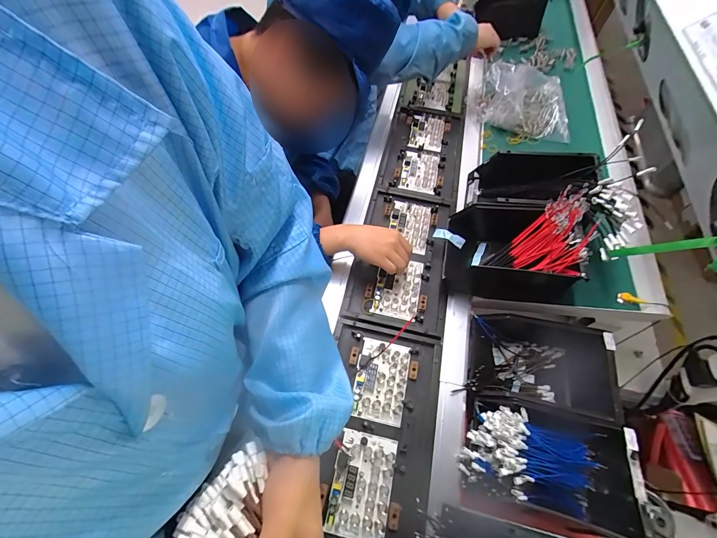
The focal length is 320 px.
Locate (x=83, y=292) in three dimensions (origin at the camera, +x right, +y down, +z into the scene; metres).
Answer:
(-0.111, 0.009, 0.129)

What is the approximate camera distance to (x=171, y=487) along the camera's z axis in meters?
0.22

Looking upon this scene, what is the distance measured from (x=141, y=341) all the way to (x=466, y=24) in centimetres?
97.7

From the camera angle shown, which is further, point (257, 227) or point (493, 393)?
point (493, 393)

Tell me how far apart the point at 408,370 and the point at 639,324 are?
520 mm

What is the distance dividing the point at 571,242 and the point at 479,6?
3.648 feet

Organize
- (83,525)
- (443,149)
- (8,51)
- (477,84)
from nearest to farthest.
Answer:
(8,51), (83,525), (443,149), (477,84)

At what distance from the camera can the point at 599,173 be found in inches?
25.05

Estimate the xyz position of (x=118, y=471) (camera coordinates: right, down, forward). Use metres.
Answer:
(-0.135, 0.114, 0.180)

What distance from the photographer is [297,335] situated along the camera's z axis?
30.4 centimetres

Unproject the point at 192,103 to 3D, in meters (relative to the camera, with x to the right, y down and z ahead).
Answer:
(-0.092, -0.092, 0.178)

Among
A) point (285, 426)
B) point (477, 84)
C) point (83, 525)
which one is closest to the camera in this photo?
point (83, 525)

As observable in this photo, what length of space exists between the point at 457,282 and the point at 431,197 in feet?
0.85

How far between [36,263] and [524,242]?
2.223 ft

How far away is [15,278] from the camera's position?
0.12 metres

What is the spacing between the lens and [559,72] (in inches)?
38.39

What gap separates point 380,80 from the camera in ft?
2.85

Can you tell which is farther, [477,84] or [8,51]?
[477,84]

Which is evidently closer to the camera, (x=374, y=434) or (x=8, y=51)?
(x=8, y=51)

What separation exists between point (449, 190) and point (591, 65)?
1.692ft

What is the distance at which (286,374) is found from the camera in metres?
0.29

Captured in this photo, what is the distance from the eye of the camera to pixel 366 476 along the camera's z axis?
49.0cm

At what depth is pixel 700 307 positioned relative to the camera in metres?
1.51
